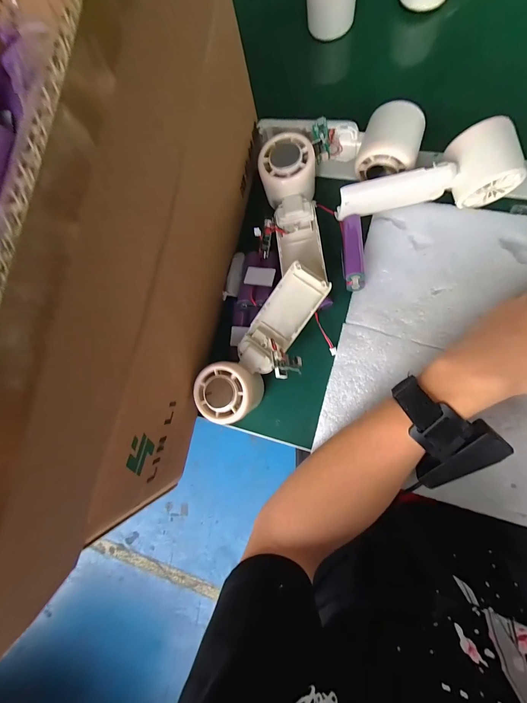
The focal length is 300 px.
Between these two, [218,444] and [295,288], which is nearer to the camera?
[295,288]

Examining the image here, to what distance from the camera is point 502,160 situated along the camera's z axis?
26.4 centimetres

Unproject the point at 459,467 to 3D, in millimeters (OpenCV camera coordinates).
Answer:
(161, 96, 248)

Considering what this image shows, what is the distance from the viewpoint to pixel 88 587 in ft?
3.556

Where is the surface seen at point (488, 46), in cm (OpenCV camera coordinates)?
(31.7, -42.9, 42.4)

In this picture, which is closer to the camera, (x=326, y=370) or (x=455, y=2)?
(x=326, y=370)

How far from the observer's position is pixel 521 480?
0.262 meters

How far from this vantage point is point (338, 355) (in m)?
0.307

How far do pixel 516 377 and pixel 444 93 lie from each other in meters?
0.515

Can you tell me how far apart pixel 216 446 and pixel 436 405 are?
938mm

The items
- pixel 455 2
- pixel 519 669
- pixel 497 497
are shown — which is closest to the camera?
pixel 519 669

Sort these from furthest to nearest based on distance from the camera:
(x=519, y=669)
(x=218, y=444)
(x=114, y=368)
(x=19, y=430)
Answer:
1. (x=218, y=444)
2. (x=519, y=669)
3. (x=114, y=368)
4. (x=19, y=430)

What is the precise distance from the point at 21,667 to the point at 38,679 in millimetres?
70

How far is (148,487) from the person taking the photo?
0.248m

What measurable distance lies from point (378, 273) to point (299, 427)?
179mm

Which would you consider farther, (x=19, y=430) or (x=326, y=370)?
(x=326, y=370)

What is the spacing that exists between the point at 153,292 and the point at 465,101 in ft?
1.951

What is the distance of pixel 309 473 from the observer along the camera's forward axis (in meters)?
0.273

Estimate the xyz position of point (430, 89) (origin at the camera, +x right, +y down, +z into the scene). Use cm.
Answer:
(26.5, -41.6, 47.8)

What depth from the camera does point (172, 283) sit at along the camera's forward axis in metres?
0.200

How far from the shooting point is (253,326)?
0.971ft

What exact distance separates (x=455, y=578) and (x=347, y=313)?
1.098 ft

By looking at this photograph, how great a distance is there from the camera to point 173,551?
103.6 centimetres
